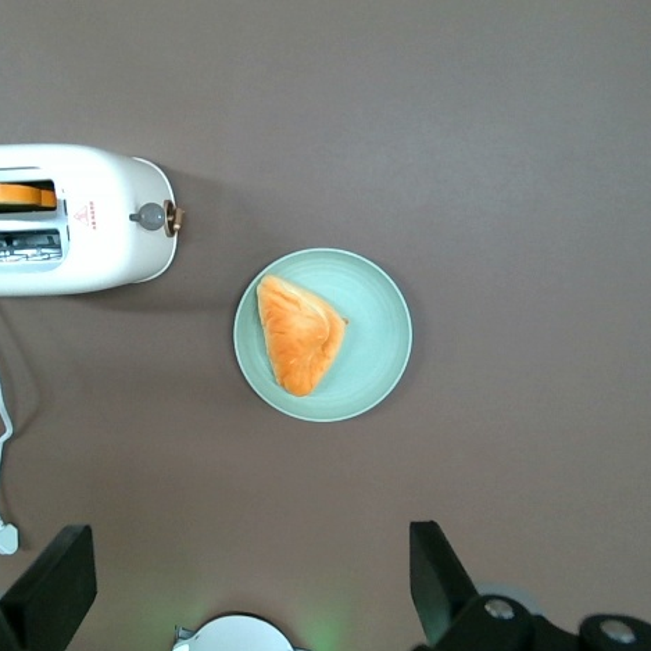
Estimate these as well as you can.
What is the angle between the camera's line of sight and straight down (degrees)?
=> 10
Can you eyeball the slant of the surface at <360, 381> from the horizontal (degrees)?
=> 8
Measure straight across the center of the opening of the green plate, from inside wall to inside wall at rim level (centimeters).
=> 18.4
